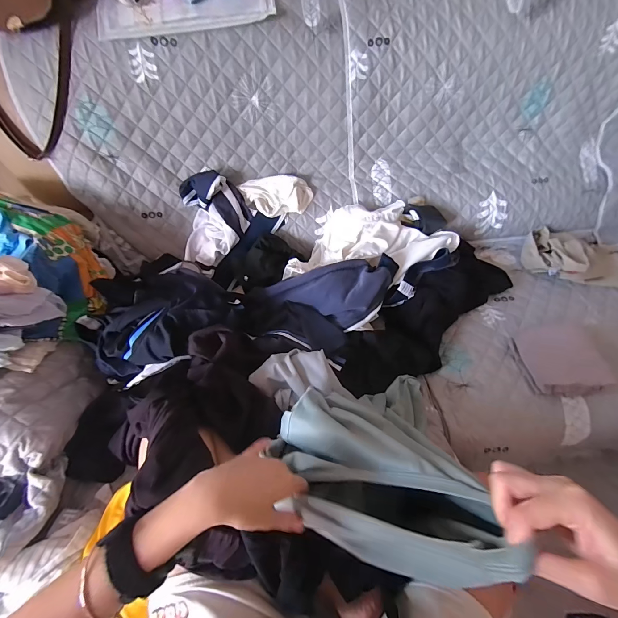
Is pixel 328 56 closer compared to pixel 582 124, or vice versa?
pixel 328 56

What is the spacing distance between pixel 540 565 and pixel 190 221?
2.899 feet

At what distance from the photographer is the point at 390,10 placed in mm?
687

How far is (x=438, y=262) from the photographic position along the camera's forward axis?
0.79 metres

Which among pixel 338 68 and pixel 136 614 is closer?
pixel 136 614

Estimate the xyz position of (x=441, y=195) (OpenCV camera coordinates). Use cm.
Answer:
(37.0, -31.6, 87.9)

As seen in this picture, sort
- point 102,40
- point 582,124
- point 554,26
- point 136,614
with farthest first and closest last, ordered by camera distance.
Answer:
point 582,124 > point 554,26 > point 102,40 > point 136,614

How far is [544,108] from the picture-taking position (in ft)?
2.73

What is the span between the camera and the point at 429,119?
80.3cm

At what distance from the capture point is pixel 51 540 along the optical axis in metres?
0.48

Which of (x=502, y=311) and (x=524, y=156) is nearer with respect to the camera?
(x=502, y=311)

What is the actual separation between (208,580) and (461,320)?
0.71 metres

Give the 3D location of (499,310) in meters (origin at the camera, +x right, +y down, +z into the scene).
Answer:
(0.483, 0.003, 0.798)

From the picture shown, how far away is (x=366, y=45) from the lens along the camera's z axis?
2.265ft

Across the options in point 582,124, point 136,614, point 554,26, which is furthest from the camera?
point 582,124

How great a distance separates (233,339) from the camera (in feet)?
1.99

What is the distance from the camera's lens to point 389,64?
71.6 centimetres

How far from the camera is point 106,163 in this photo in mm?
748

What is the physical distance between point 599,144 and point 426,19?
2.096 ft

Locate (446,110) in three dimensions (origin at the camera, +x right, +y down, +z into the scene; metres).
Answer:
(0.348, -0.500, 0.795)

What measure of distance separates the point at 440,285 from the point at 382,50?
544 millimetres

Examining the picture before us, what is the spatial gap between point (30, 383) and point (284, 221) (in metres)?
0.65

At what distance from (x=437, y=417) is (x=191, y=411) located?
0.49 metres
